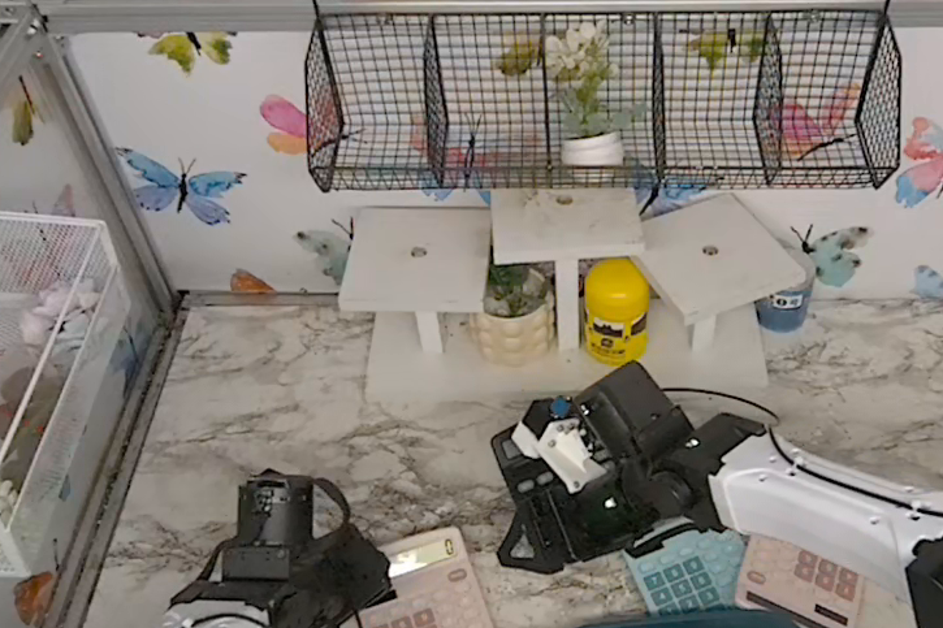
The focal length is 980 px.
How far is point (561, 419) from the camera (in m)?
0.87
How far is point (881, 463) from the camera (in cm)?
107.3
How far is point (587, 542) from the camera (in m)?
0.83
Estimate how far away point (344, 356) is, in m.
1.18
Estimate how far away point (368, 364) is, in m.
1.15
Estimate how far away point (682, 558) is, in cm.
97.7
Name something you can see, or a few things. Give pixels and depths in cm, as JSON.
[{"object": "blue can", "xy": [786, 311], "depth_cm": 116.9}, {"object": "cream bubble plant pot", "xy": [515, 324], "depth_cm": 109.8}]
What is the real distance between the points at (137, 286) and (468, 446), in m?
0.48
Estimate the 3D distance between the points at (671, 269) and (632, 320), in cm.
7.4
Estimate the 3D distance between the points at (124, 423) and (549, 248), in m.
0.58
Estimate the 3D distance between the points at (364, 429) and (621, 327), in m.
0.31
